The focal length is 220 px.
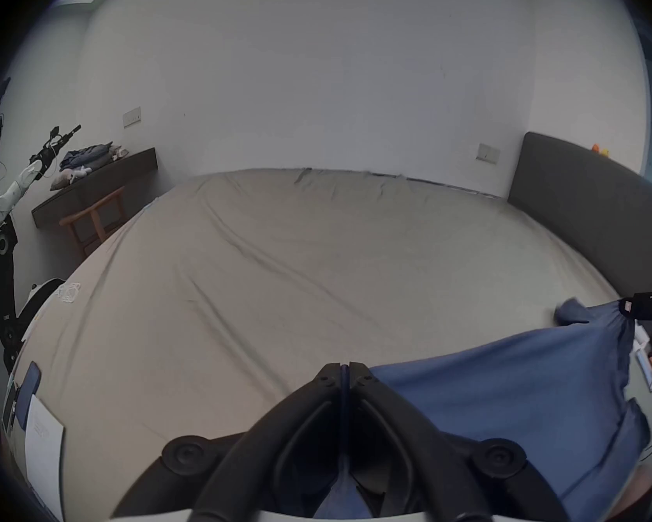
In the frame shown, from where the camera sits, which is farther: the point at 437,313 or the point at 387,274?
the point at 387,274

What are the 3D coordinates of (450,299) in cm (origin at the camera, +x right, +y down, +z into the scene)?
(23.0, 7.1, 36.4)

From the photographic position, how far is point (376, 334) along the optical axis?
0.30m

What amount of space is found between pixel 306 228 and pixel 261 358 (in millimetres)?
368

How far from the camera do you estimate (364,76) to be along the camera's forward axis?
830 millimetres

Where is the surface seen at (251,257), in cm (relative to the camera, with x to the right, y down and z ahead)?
(-15.7, -0.7, 45.2)

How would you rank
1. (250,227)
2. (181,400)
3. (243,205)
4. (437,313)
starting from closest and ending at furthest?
1. (181,400)
2. (437,313)
3. (250,227)
4. (243,205)

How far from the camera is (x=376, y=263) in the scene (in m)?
0.45

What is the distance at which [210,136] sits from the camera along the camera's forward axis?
0.99m

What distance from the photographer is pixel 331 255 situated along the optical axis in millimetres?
464

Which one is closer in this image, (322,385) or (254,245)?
(322,385)

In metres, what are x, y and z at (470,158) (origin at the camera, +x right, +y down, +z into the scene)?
(0.832, -0.620, 1.028)

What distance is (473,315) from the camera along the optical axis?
329 mm

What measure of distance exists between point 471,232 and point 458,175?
723mm

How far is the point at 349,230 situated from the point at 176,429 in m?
0.54

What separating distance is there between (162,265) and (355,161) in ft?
3.30

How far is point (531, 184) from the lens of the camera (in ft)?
2.87

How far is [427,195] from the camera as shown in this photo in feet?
2.92

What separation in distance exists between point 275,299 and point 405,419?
31.9cm

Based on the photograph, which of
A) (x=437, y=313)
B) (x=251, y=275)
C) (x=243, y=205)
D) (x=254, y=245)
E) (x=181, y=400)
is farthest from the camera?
(x=243, y=205)

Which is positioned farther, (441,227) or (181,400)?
(441,227)

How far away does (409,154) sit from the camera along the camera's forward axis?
105.6cm

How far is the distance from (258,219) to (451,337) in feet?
1.80
